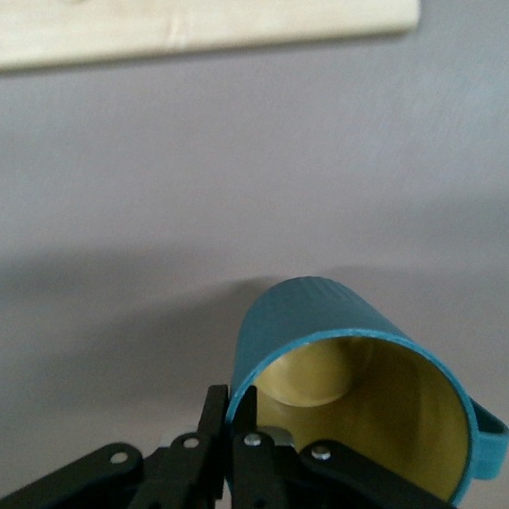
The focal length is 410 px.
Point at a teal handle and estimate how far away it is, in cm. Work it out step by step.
Pixel: (494, 434)
Endpoints: (490, 413), (492, 479)
Apparent size = sqrt((492 - 490)^2 + (479 - 413)^2) = 66 px
True size: about 2.4 cm
Distance = focal length * true size / apparent size = 410 * 2.4 / 66 = 14.9 cm
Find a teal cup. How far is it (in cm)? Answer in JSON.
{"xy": [336, 373], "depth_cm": 21.8}
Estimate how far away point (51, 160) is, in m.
0.26
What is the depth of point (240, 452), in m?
0.11
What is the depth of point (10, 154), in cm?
25.9
